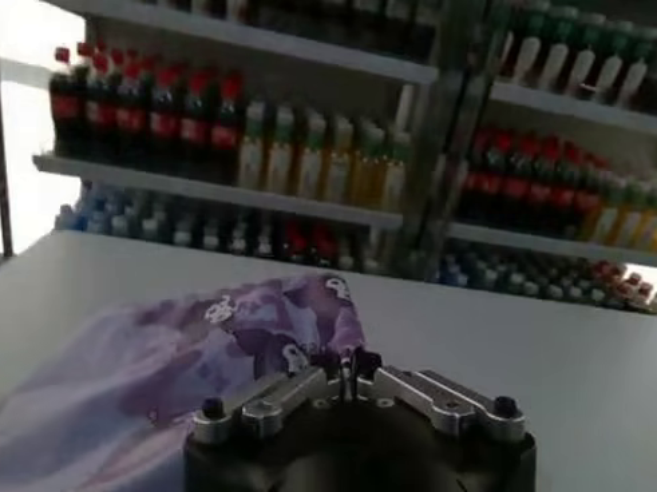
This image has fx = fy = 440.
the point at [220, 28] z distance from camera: 94.5 centimetres
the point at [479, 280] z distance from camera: 126.3 centimetres
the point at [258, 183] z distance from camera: 108.2 centimetres
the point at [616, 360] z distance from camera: 53.9 centimetres
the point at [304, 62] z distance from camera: 124.0 centimetres
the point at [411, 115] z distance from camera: 122.8 centimetres
